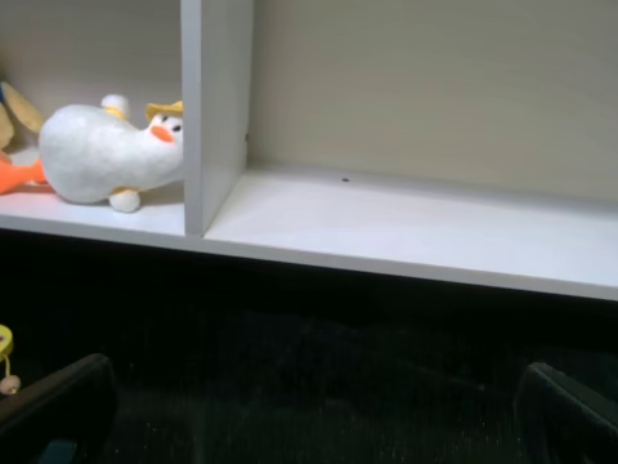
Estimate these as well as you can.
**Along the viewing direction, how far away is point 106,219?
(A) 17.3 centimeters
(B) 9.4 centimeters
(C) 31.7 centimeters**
(C) 31.7 centimeters

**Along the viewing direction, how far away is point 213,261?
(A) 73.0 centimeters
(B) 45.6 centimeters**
(B) 45.6 centimeters

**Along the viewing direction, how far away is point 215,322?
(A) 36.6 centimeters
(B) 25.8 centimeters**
(A) 36.6 centimeters

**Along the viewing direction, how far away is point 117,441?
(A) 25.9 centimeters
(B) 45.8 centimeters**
(A) 25.9 centimeters

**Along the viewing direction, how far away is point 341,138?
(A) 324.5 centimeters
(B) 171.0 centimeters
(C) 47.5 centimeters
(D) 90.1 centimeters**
(C) 47.5 centimeters

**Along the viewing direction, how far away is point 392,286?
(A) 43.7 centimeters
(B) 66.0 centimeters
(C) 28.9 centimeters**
(A) 43.7 centimeters

